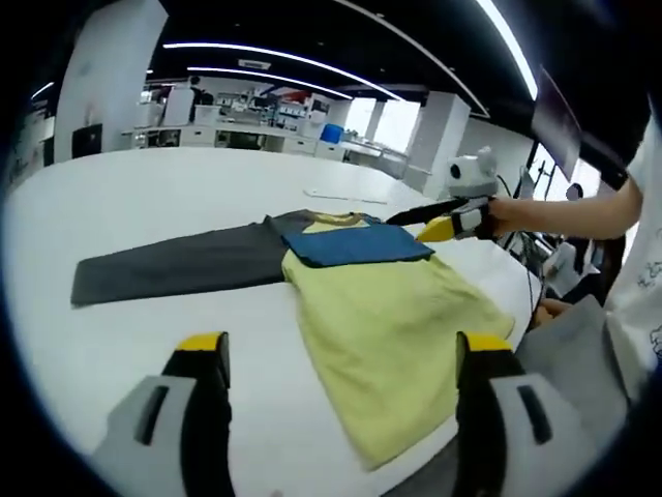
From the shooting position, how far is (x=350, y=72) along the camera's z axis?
4363 mm

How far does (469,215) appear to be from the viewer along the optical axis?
227 millimetres

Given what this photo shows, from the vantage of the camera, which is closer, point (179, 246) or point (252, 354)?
point (252, 354)

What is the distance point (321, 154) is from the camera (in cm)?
250.6

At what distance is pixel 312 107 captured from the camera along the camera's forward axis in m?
4.715

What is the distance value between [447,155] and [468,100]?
1.541m

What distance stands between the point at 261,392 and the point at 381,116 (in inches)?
286.56

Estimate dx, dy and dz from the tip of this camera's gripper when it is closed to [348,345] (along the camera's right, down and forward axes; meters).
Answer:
(0.010, 0.055, 0.083)

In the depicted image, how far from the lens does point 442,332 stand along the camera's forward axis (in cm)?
25.5

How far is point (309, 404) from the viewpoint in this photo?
146mm

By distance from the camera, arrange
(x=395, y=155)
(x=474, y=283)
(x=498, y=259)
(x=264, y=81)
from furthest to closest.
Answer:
(x=264, y=81) → (x=395, y=155) → (x=498, y=259) → (x=474, y=283)

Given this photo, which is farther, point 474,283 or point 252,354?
point 474,283

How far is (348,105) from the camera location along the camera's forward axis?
248.44 inches

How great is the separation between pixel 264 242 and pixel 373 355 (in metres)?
0.227

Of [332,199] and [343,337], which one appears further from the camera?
[332,199]

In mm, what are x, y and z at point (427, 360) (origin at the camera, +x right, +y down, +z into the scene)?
(100, 135, 209)

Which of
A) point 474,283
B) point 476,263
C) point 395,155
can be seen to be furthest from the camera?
point 395,155

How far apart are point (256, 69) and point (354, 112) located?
354.4cm

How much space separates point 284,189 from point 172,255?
37.1 cm

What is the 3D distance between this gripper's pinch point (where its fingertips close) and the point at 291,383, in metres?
0.091

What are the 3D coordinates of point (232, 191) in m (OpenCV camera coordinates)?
(-0.259, -0.123, 0.467)

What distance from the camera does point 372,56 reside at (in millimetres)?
3329

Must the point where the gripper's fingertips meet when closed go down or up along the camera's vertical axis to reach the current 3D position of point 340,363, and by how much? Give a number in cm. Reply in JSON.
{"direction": "down", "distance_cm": 6.6}

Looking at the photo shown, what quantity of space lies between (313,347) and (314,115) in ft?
8.978

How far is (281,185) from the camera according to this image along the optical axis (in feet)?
1.910

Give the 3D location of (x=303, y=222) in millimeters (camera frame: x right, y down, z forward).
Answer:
(-71, -39, 414)

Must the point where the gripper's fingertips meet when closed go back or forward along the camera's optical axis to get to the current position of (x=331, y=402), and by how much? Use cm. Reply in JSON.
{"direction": "forward", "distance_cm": 2.8}
